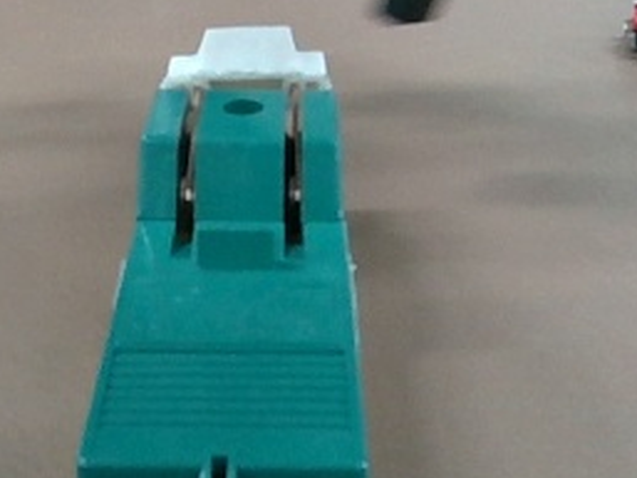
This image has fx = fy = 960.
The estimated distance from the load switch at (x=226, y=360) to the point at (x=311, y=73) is 9cm.
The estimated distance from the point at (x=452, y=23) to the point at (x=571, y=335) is 22cm.
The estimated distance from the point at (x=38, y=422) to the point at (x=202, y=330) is 5cm.
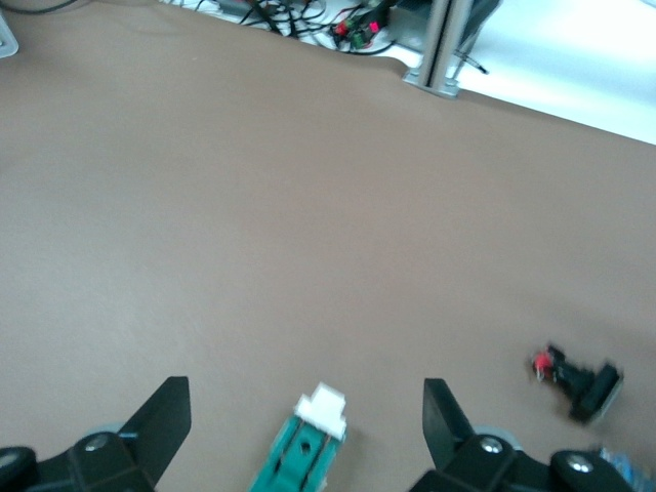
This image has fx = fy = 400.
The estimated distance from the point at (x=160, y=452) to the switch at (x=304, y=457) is 17cm.
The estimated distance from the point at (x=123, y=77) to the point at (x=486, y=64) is 57cm.
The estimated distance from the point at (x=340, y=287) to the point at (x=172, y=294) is 17cm.
